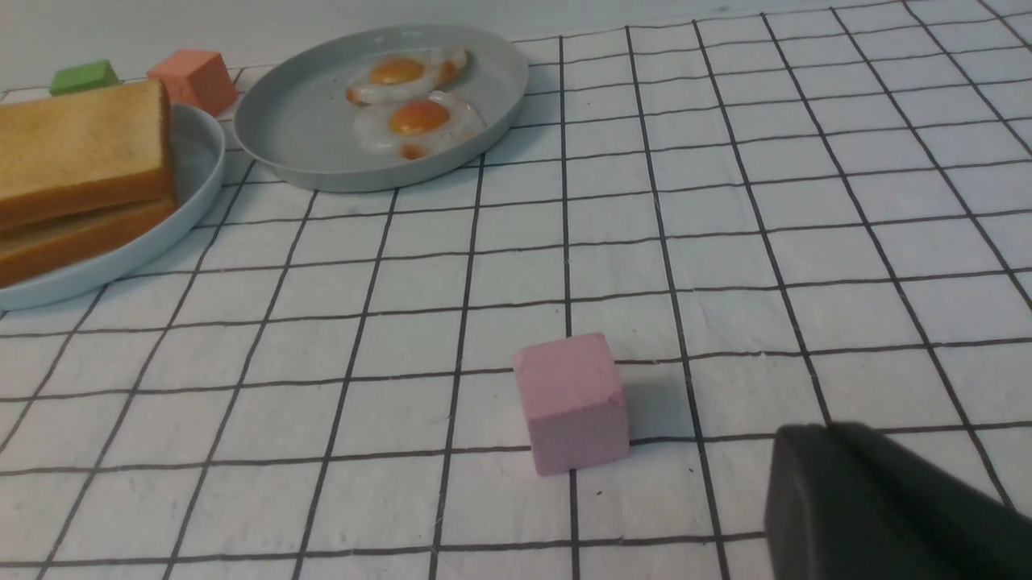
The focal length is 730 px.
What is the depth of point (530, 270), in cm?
35.1
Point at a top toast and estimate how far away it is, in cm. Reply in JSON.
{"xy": [84, 139], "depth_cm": 40.1}
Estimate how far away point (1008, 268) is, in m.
0.312
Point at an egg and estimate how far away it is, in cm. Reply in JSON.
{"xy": [409, 130], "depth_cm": 44.4}
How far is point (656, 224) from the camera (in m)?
0.364
